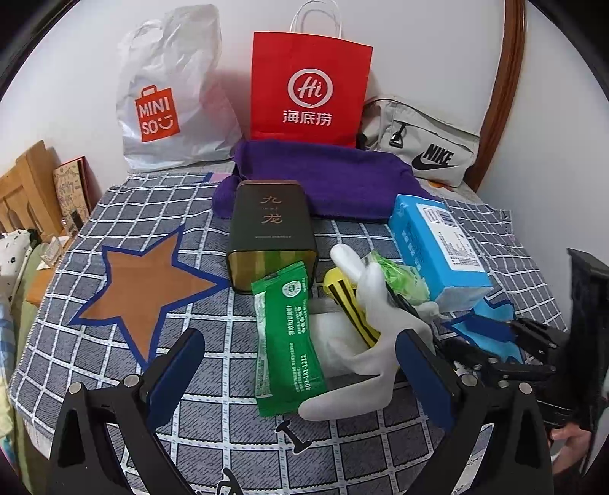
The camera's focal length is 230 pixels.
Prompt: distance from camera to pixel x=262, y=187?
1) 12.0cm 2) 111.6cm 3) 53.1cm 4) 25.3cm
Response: 4)

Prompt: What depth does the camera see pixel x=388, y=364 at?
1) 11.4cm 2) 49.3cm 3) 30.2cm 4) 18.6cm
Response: 1)

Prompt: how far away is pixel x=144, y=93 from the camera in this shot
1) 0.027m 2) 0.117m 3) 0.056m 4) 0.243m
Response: 4)

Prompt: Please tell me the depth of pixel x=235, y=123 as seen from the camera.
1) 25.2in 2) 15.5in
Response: 2)

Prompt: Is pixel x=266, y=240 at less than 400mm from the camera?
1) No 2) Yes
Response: 2)

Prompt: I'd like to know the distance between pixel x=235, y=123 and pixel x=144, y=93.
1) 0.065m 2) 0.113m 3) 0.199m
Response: 3)

